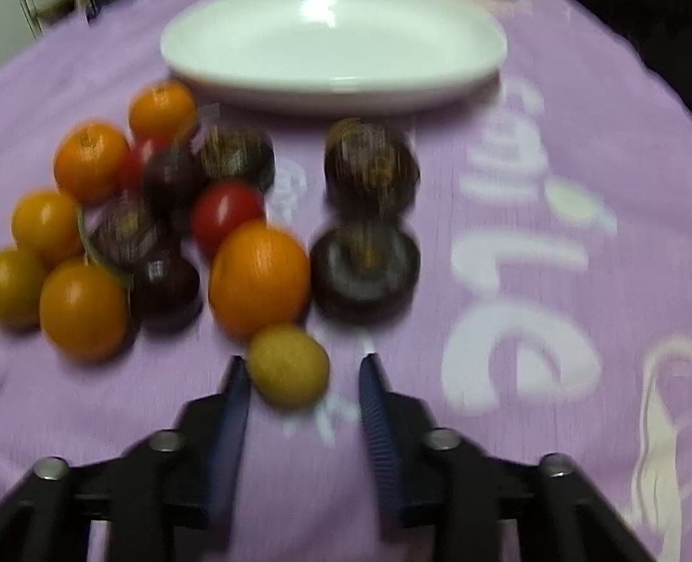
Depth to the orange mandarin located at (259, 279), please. 4.6 inches
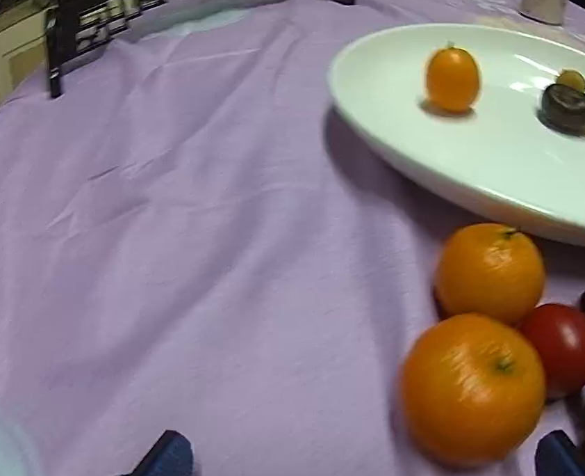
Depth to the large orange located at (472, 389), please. 3.9 inches
